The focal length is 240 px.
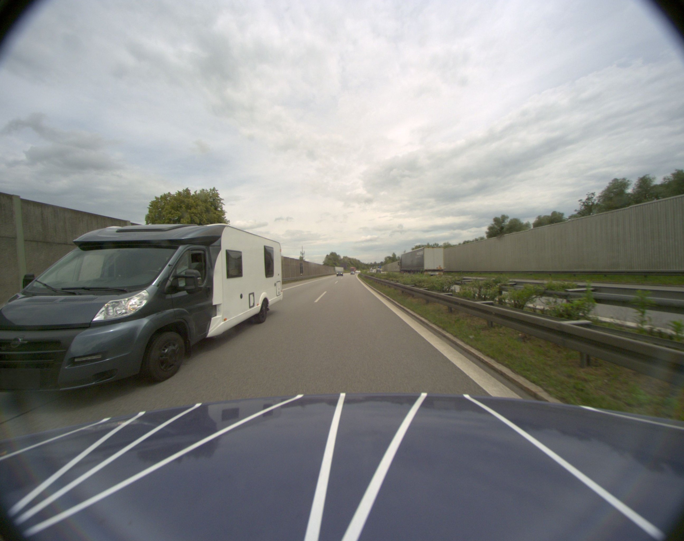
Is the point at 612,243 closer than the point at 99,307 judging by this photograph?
No

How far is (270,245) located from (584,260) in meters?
22.4

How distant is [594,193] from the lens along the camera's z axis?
188 feet

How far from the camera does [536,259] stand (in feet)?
72.5

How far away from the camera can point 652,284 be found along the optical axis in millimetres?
11962

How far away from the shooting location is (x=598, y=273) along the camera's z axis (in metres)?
15.0

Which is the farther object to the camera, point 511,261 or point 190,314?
point 511,261

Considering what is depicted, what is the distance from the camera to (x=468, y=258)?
3494 centimetres

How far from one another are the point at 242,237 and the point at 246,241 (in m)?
0.22

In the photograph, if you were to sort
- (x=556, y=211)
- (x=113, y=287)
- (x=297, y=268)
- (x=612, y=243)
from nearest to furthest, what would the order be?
(x=113, y=287)
(x=612, y=243)
(x=297, y=268)
(x=556, y=211)

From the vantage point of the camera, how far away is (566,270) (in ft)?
62.7

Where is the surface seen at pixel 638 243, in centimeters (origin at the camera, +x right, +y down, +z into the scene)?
(1758, -175, 1431)

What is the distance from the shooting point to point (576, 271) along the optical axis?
16.3 m

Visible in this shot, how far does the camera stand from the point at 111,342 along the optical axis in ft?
9.62

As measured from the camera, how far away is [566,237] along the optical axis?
18999mm

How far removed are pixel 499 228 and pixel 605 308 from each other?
271 ft

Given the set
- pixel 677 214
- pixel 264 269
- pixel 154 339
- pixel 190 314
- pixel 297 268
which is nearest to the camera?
pixel 154 339

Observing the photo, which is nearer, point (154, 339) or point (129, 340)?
point (129, 340)

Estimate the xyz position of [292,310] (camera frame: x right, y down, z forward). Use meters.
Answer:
(-2.18, 1.58, 10.25)

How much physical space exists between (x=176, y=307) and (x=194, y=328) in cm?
60

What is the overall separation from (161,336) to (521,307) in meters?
9.12

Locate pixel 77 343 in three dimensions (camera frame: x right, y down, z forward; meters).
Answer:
(-3.19, 0.84, 2.88)

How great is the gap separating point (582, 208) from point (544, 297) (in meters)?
77.0
